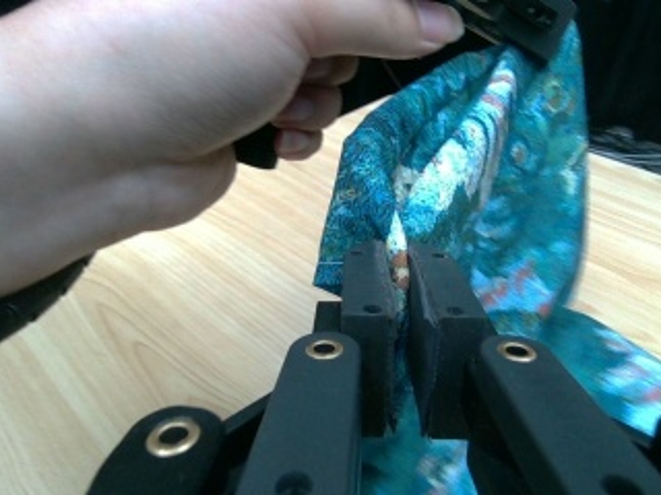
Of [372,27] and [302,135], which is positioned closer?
[372,27]

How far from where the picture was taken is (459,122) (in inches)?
6.22

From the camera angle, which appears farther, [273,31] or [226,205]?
[226,205]

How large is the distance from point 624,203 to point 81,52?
1.449 ft

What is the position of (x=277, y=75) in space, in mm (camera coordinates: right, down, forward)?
(-14, -48, 124)

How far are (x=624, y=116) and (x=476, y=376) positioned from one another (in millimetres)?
2212

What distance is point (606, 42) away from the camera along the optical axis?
1.67 m

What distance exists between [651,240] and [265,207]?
1.078ft

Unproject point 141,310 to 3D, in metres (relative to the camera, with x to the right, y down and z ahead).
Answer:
(-0.127, 0.043, 0.309)

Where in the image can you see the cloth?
[492,163]

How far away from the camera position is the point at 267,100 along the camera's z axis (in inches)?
5.03

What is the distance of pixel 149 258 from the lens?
0.35 meters

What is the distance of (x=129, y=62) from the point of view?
0.368 ft

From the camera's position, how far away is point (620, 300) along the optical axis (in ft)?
1.01

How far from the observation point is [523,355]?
0.07 metres

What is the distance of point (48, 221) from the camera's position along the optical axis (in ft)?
0.41

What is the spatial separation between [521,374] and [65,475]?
0.24 m

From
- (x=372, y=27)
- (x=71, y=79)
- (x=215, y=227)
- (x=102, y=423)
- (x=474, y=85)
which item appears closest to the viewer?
(x=71, y=79)
